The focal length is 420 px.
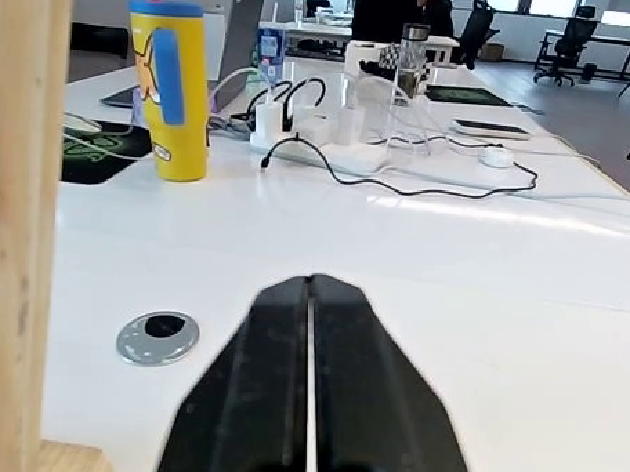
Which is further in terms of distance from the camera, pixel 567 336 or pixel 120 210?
pixel 120 210

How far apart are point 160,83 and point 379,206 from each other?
30.3cm

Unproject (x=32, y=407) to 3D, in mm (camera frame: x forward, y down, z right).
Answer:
(135, 59, -97)

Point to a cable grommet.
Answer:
[159, 336]

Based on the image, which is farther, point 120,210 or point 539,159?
point 539,159

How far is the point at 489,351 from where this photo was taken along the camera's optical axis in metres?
0.32

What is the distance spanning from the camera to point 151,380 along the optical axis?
0.26m

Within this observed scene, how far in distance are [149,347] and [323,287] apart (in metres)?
0.24

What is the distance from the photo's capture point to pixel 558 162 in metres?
0.80

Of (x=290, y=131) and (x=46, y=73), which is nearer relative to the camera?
(x=46, y=73)

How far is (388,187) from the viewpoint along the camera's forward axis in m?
0.61

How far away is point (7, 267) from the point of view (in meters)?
0.10

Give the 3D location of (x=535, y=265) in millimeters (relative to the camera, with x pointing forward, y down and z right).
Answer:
(452, 32, 231)

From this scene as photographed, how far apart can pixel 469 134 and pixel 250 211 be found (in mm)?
600

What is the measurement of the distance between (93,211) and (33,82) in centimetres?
42.1

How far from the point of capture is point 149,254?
400mm

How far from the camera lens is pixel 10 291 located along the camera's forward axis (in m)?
0.11

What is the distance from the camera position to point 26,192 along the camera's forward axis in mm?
101
